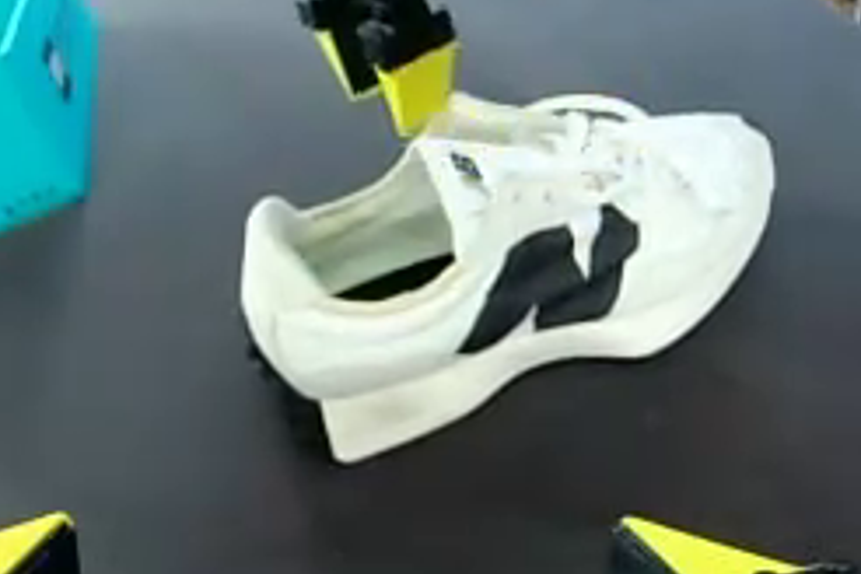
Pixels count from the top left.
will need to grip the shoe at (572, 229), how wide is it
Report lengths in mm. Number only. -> 131
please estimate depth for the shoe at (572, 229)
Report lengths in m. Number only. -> 0.306
